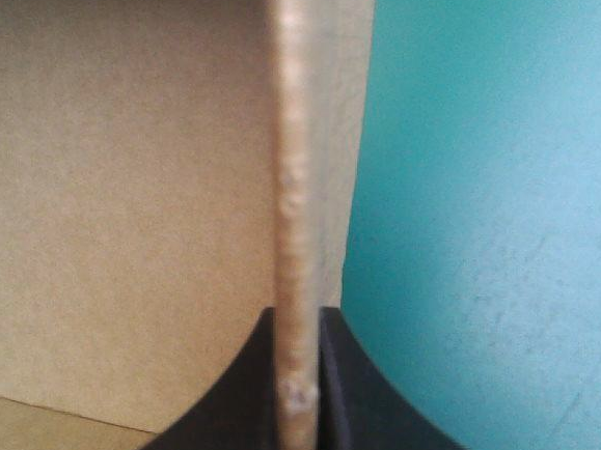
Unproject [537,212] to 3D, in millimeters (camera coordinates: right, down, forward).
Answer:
(119, -7, 260)

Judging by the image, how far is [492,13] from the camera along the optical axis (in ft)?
0.978

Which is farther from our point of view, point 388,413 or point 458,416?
point 458,416

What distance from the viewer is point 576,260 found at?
0.814 ft

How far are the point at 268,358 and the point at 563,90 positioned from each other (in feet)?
0.817

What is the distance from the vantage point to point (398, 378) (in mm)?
257

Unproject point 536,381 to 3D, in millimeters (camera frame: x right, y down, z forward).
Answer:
(107, 71, 239)

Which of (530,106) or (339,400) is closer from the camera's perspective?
(339,400)

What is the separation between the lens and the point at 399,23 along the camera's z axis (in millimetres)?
316

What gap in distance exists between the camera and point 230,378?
87 mm

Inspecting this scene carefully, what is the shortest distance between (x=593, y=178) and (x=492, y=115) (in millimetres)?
59

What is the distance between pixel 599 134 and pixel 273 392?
0.246m

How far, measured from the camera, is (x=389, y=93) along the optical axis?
305mm

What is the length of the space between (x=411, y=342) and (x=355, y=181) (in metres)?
0.094

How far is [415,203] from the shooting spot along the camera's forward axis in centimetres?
28.1

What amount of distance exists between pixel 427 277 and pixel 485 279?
28 mm

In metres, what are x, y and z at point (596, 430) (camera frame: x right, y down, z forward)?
(0.127, 0.088, 0.226)

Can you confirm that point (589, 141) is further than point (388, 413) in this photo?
Yes

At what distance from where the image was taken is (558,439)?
0.752ft

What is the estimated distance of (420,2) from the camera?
31.5cm
